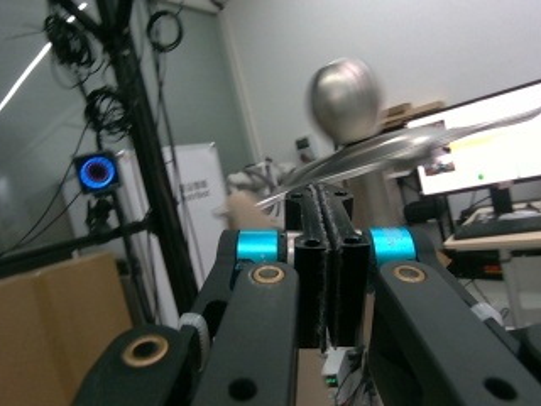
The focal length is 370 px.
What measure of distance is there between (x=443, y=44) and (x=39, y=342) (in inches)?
117.00

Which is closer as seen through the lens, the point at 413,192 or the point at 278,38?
the point at 413,192

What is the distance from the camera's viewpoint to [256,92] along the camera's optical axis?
3.638 meters

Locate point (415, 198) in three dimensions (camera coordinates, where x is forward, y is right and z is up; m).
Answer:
(2.884, 1.144, 0.034)

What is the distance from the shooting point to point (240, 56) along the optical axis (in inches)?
144.74

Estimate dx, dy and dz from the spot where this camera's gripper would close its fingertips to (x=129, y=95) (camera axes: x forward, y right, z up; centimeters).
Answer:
(120.6, -51.5, 39.0)

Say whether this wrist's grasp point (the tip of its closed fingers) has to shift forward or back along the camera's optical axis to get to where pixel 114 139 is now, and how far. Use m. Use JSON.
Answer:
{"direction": "forward", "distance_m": 1.207}

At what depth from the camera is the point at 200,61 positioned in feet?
11.408

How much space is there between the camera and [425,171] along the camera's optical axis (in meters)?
1.576

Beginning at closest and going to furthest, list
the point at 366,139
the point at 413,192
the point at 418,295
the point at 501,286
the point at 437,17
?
the point at 418,295 → the point at 366,139 → the point at 501,286 → the point at 437,17 → the point at 413,192

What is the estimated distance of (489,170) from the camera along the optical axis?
4.671ft

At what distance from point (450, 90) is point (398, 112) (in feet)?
1.263

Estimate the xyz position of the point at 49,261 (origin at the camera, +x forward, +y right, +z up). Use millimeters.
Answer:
(1945, -1160, -307)

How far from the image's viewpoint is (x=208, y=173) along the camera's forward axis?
244.9cm

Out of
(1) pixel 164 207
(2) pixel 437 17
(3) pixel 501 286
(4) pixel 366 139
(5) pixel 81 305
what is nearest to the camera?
(4) pixel 366 139

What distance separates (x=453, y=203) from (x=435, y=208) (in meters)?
0.194

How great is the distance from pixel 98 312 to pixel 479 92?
2693 mm

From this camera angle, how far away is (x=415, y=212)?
2860mm

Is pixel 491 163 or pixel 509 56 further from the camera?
pixel 509 56

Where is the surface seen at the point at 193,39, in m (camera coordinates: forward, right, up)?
(3.471, -0.725, 1.542)

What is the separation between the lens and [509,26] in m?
2.281

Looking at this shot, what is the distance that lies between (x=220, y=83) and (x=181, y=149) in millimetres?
1567

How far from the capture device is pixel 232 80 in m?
3.736

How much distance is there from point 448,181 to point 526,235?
397 mm

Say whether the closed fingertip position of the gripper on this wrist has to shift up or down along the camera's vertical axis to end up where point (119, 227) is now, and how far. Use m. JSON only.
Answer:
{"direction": "down", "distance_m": 0.080}

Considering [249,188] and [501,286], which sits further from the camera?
[249,188]

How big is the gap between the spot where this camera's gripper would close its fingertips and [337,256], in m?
0.030
